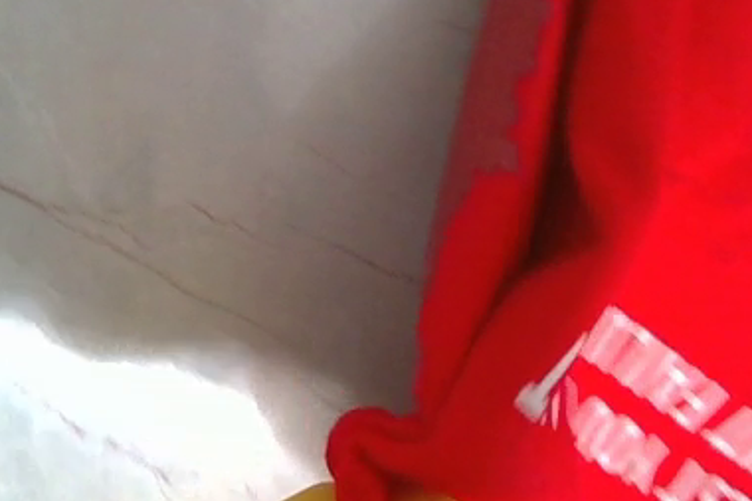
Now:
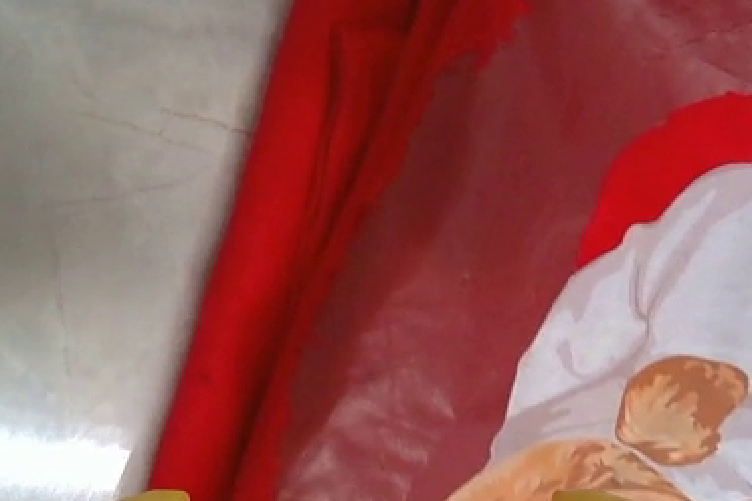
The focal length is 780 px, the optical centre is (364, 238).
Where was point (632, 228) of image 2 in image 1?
out of view
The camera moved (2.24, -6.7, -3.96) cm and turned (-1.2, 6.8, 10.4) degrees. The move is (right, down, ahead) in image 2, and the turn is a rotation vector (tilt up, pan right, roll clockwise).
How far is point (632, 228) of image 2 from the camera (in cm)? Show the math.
Same point in image 1: out of view, so can't triangulate
Depth ≈ 13.4 cm
